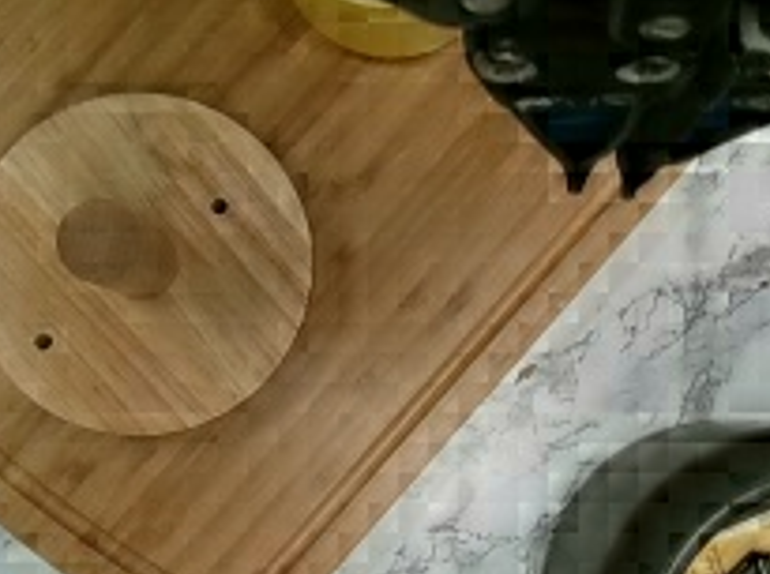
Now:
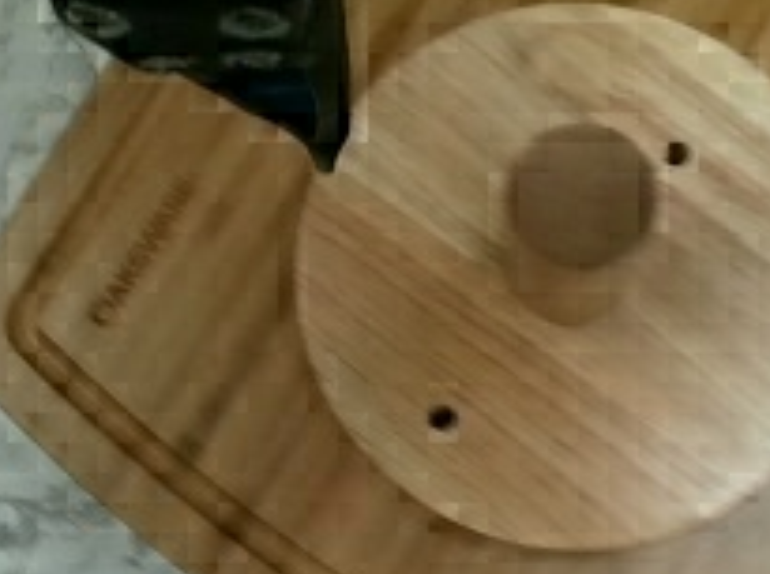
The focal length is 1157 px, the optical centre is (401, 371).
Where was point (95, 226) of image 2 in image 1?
out of view
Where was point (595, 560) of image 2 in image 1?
[130, 441]
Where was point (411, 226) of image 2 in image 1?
[46, 219]
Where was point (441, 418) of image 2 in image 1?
[42, 341]
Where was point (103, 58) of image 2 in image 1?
out of view
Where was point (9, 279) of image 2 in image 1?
out of view
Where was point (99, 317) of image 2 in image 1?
out of view
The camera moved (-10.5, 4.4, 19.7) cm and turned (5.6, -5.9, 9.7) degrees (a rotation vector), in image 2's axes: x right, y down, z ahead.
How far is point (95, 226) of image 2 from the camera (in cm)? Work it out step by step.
Match in image 1: out of view, so can't triangulate
Depth ≈ 33.8 cm
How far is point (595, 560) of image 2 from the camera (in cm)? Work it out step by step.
Match in image 1: (130, 441)
Lens distortion: small
With the camera's turn undone = (130, 441) rotated by (-5.6, 5.9, -9.7) degrees = (275, 587)
Disparity in x = 275 − 595 = -320 px
Pixels from centre = 275 − 401 = -126 px
Depth = (focal length × move right − pixels from centre × move ahead) ÷ disparity = (1157 × (-10.5) − (-126) × 19.7) ÷ (-320) = (-12148.5 − (-2482.2)) ÷ (-320) = -9666.3 ÷ (-320) = 30.2 cm
